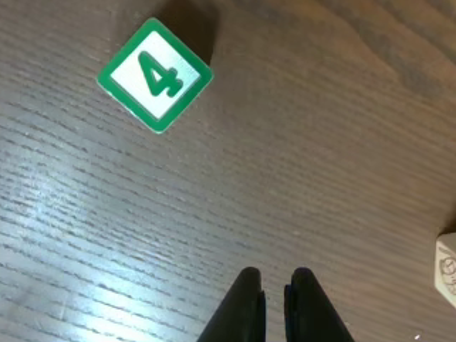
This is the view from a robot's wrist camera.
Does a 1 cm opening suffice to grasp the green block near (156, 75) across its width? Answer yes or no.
No
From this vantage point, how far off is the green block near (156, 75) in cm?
Close to 16.1 cm.
